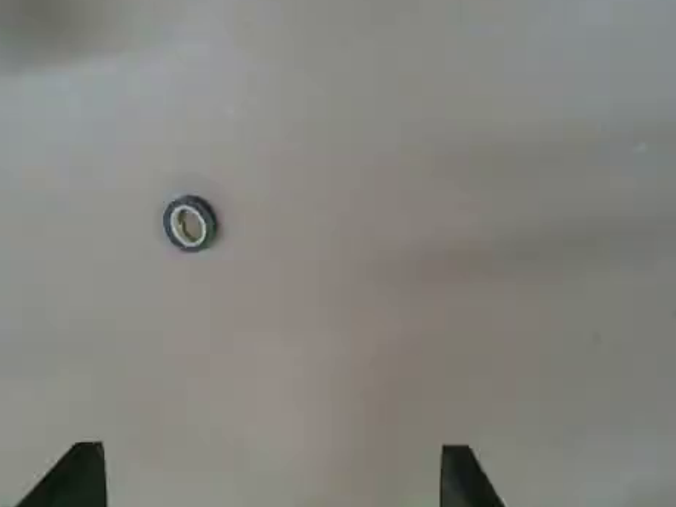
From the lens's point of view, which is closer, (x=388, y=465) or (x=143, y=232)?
(x=143, y=232)

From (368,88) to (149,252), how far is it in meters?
0.27

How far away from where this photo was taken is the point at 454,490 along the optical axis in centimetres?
12.3

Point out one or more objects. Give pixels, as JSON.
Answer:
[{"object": "small dark ring", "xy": [188, 222]}]

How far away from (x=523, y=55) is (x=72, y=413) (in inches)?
23.76

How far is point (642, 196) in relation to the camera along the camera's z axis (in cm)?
56.6

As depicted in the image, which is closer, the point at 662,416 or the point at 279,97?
the point at 279,97

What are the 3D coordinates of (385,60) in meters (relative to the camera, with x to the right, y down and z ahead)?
(0.043, -0.177, 0.532)

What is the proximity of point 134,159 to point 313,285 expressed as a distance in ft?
0.72

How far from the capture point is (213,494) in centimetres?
65.6

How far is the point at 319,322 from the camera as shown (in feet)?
1.96

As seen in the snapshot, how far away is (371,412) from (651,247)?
13.07 inches

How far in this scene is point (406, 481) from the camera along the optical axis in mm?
651

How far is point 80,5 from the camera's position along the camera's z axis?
51.7cm

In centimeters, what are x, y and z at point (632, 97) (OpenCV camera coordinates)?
(27.1, -14.4, 54.2)

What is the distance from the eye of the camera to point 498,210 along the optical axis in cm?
57.0

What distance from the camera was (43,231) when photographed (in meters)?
0.57

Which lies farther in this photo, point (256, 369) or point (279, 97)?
point (256, 369)
